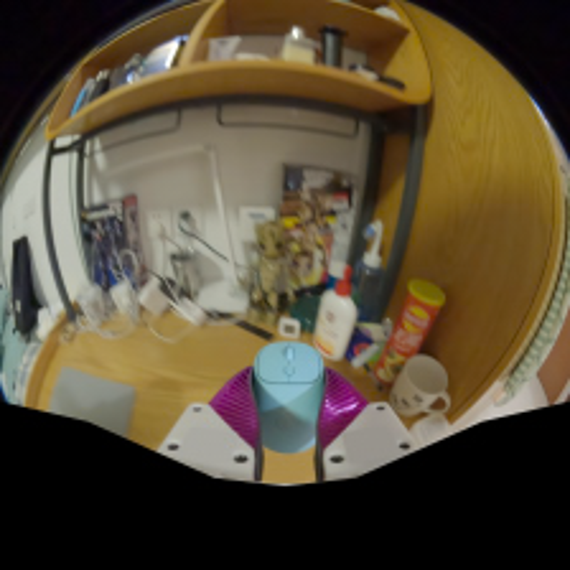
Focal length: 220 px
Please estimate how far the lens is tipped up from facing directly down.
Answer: Approximately 60°.
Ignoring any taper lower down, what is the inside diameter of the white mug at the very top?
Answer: Approximately 8cm.
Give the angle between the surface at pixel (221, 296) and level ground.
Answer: Approximately 3°.
